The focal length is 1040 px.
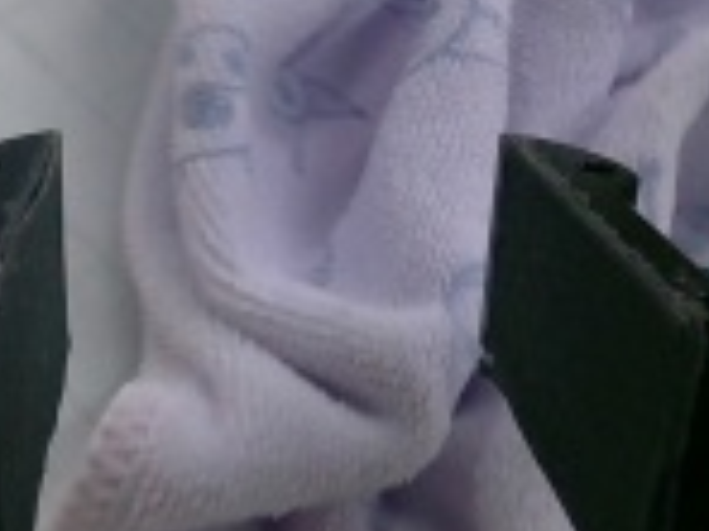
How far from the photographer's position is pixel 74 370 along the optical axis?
137 millimetres

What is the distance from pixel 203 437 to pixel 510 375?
0.097ft

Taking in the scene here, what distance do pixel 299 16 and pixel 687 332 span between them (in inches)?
3.97

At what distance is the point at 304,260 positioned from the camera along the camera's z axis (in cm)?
14.6

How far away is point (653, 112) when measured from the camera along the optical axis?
18.1cm

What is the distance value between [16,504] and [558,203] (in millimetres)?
51

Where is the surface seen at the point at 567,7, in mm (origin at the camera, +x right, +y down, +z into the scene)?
(34, -42, 173)

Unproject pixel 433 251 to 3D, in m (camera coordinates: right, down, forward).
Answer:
(0.009, -0.002, 0.131)

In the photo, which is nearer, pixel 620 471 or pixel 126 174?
pixel 620 471

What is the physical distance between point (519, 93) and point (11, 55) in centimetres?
8.4

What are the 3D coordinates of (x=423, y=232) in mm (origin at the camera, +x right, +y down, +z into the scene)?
(8, -4, 133)

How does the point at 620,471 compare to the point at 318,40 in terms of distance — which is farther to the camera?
the point at 318,40

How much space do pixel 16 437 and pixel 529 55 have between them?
0.389 feet

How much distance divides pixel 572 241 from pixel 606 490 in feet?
0.065

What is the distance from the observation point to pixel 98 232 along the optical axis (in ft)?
0.513

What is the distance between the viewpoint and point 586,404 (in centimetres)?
9.0

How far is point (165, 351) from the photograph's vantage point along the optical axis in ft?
0.374

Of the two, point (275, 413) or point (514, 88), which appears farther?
point (514, 88)

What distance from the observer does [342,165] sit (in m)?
0.169

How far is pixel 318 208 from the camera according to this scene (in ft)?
0.535

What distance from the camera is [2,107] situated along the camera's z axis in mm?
161
